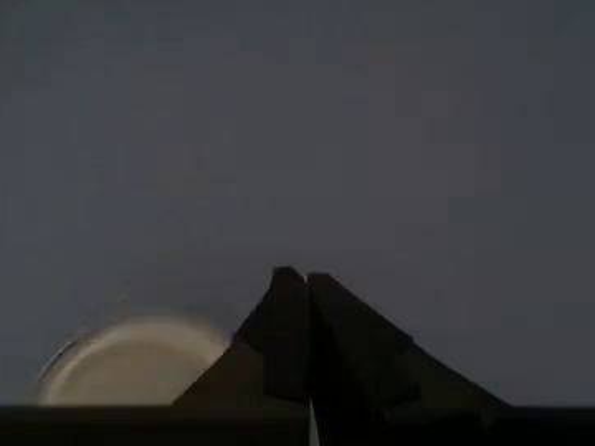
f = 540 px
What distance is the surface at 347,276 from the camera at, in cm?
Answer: 21.2 centimetres.
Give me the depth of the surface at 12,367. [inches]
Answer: 8.3 inches.
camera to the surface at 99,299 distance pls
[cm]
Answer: 21.4 centimetres.
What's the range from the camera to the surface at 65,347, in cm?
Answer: 21.0 centimetres.
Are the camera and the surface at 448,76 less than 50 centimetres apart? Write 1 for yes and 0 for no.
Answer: 1
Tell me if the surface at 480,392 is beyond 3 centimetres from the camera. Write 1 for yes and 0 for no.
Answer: 1
